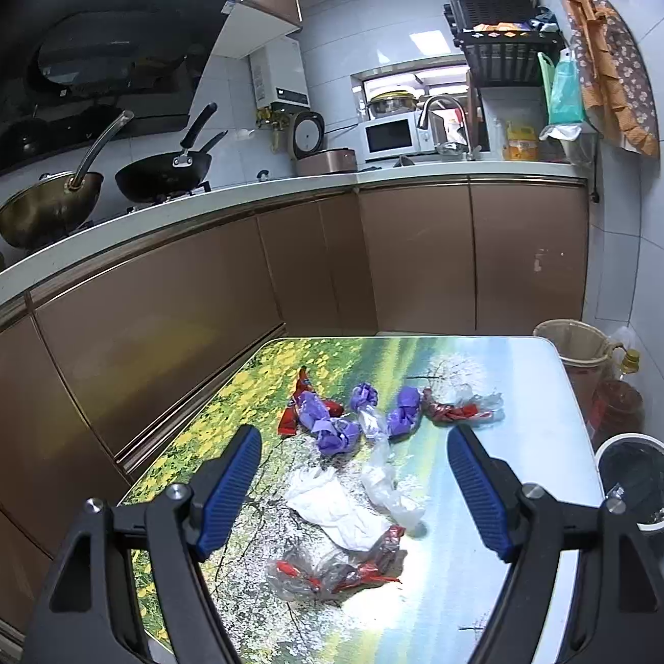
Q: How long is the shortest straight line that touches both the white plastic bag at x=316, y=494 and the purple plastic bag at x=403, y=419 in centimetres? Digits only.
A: 8.4
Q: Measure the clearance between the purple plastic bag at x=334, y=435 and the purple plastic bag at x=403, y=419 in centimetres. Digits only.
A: 3.6
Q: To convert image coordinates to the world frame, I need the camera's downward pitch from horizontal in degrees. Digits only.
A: 25
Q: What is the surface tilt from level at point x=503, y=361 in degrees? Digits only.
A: 0
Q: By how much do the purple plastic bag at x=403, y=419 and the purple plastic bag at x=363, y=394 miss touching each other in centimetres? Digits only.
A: 3.2
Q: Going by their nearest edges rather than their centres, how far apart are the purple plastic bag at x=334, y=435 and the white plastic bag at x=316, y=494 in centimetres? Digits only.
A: 2.7
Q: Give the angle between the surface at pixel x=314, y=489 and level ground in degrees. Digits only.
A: 14
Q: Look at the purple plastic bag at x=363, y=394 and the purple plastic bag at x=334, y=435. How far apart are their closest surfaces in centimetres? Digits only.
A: 2.6
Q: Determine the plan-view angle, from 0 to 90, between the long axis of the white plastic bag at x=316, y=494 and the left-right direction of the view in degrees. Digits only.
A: 46
